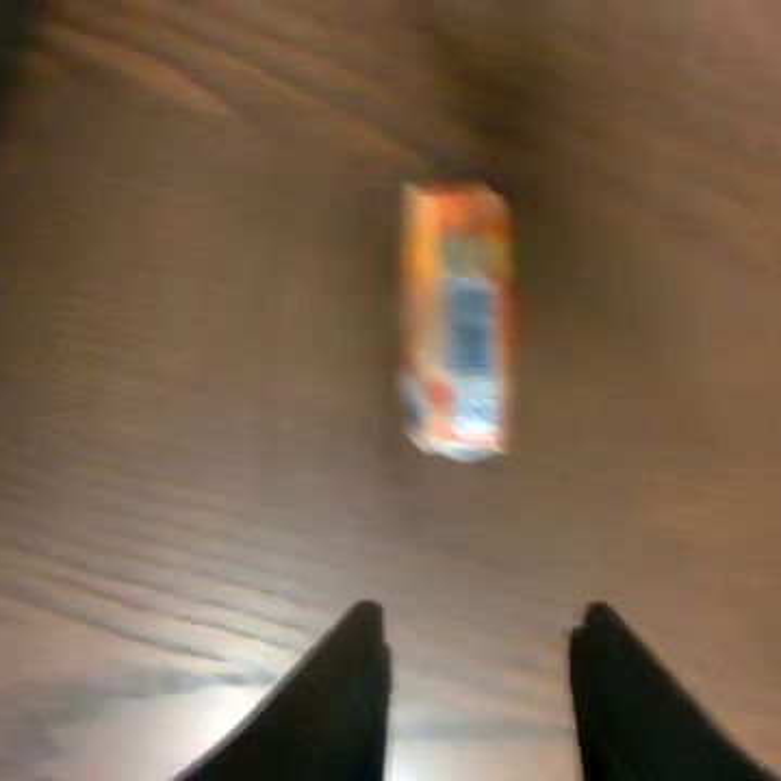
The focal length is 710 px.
Looking at this photo, what's the depth of the small orange packet located at x=458, y=346? A rough figure will do. Write numbers in words.
Twenty centimetres.
